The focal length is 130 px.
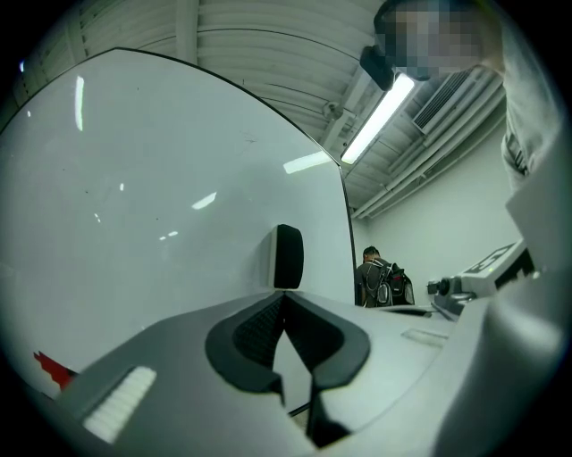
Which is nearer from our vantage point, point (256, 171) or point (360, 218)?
point (256, 171)

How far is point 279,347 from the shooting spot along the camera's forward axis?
0.192 metres

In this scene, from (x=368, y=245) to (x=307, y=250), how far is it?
2.530m

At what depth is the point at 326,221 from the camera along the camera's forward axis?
37.5 cm

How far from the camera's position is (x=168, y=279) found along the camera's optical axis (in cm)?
12.9

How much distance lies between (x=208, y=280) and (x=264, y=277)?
3.49 inches

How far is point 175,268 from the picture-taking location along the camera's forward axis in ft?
0.455

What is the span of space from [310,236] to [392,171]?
217.9 centimetres

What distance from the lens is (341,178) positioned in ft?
1.824

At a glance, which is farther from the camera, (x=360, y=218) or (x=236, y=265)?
(x=360, y=218)

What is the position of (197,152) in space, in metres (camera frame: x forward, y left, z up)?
(0.193, 0.154, 0.133)

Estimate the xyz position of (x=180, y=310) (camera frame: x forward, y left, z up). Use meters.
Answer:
(0.127, 0.131, -0.103)

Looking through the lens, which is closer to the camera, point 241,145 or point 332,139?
point 241,145

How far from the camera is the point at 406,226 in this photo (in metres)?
1.728

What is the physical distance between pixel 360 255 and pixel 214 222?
2482mm

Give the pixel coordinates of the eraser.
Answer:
[287,256]

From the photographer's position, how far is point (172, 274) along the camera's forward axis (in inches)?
5.27

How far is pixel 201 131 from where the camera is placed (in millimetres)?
205
